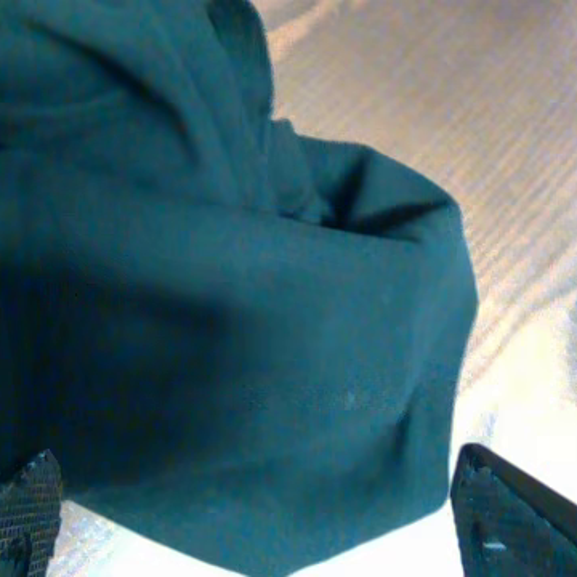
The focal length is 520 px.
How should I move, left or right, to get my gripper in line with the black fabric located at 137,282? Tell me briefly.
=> Relative to my fingers, the black fabric located at 137,282 is on my left.
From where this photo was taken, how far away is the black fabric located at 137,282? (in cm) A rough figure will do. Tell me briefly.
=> From the lens, the black fabric located at 137,282 is about 16 centimetres away.
